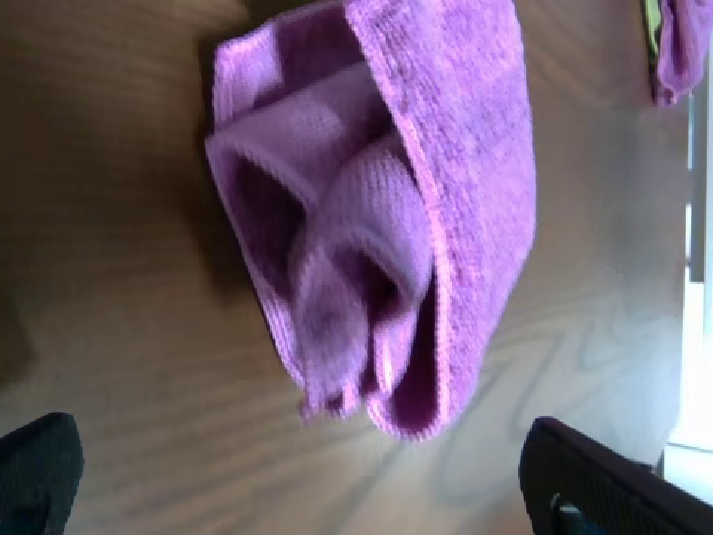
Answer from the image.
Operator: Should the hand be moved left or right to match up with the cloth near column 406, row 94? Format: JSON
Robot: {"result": "right"}
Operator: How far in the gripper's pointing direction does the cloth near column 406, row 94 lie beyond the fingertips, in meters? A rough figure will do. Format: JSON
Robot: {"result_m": 0.05}
